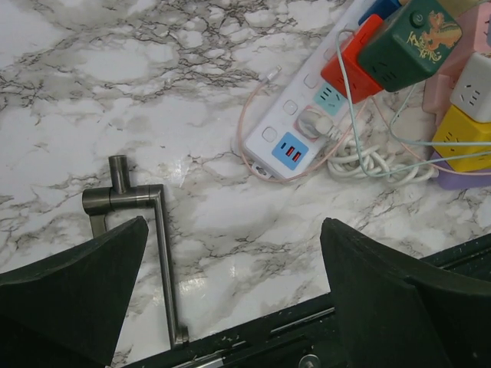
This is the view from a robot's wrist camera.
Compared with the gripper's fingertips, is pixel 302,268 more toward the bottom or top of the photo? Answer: bottom
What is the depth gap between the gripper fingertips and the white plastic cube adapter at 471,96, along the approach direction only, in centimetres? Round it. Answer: 20 cm
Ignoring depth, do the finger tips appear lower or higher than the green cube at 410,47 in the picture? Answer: lower
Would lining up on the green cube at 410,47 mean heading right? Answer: yep
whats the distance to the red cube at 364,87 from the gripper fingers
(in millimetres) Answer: 255 mm
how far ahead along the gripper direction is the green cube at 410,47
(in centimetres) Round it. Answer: 17 cm
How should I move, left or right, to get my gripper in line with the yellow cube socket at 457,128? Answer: right
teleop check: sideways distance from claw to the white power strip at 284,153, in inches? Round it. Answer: 2 in to the right
